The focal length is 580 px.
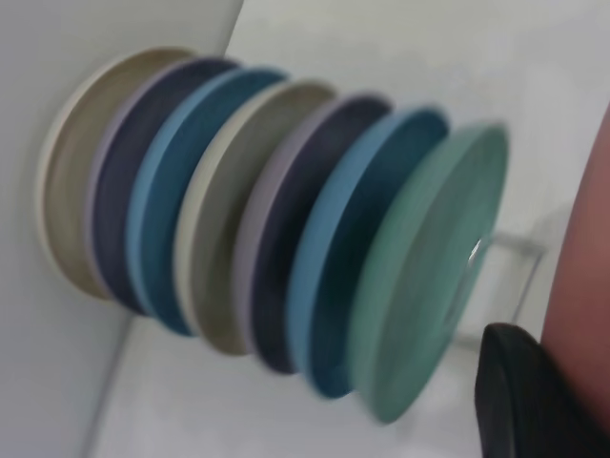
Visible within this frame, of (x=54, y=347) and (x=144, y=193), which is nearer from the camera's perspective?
(x=144, y=193)

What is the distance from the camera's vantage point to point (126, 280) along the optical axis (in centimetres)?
36.8

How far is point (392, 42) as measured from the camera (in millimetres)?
498

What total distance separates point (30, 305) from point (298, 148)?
0.27 meters

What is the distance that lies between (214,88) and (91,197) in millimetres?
97

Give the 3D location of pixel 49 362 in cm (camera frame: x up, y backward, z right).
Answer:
(-10.3, -48.3, -21.5)

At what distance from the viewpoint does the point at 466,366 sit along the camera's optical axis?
44.8 cm

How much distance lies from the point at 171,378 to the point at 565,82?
1.356 feet

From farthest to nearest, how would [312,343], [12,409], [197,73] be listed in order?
[12,409] > [197,73] > [312,343]

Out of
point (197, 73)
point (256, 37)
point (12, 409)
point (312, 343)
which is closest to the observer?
point (312, 343)

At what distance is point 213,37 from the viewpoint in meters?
0.54

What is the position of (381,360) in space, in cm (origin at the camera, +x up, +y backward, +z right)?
(-6.4, -30.3, 3.6)

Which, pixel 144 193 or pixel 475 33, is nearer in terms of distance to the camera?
pixel 144 193

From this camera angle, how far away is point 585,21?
450 mm

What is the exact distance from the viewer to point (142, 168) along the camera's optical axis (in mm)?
334

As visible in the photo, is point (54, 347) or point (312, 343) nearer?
point (312, 343)

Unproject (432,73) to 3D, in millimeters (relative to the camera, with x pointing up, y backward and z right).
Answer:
(134, -484, 99)

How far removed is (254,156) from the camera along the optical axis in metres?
0.35

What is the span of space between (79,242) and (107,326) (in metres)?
0.17

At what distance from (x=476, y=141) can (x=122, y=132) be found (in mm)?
204

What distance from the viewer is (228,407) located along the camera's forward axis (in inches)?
20.08

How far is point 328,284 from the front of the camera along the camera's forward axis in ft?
1.05

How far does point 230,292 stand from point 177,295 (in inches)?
1.40
